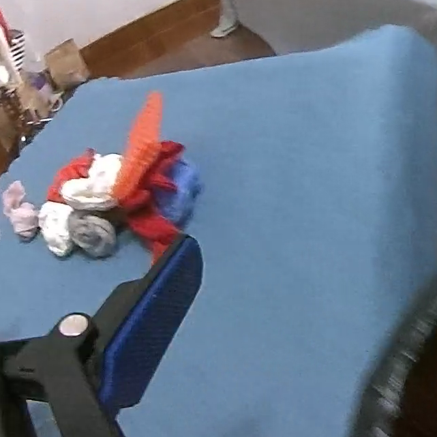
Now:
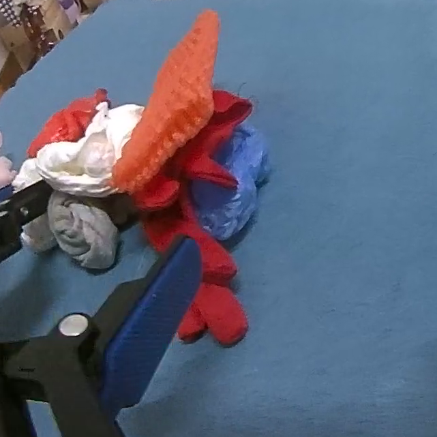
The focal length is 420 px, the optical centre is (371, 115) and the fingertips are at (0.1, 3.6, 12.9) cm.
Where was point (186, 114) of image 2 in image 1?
[147, 151]
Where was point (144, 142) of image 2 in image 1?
[127, 169]
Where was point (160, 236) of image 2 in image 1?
[140, 225]
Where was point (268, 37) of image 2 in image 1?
[199, 105]
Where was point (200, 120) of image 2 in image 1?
[154, 154]
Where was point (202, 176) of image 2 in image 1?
[159, 186]
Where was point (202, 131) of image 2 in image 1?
[157, 160]
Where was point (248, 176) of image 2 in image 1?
[185, 186]
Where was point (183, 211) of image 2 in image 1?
[150, 208]
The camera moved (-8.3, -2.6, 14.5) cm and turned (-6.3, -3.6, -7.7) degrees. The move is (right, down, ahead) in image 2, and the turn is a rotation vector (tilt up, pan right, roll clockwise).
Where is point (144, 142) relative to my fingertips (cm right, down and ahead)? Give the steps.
Match in image 1: (127, 169)
Lens distortion: too large to triangulate
Depth ≈ 16.9 cm
Right of the camera ≈ -10.2 cm
Down from the camera ≈ 1.2 cm
Offset = (right, down, depth) − fingertips = (-10.2, 1.2, 16.9) − (0.1, 3.6, 12.9) = (-10.3, -2.4, 4.0) cm
Between the fingers? no
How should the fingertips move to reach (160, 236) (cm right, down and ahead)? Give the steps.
Match in image 1: (140, 225)
Lens distortion: noticeable, but triangulation still works here
With the camera's turn undone = (140, 225) rotated by (6.3, 3.6, 7.7) degrees = (168, 146)
Disparity in y = 146 − 236 = -90 px
Pixels from centre = 146 − 115 = 31 px
Depth = (focal length × move down − pixels from centre × move ahead) ÷ disparity = (420 × (-2.6) − 31 × 14.5) ÷ (-90) = (-1092 − 449.5) ÷ (-90) = -1541.5 ÷ (-90) = 17.1 cm
Right of the camera ≈ -9.7 cm
Down from the camera ≈ 5.6 cm
Offset = (right, down, depth) − fingertips = (-9.7, 5.6, 17.1) − (0.1, 3.6, 12.9) = (-9.8, 2.0, 4.2) cm
Between the fingers? no
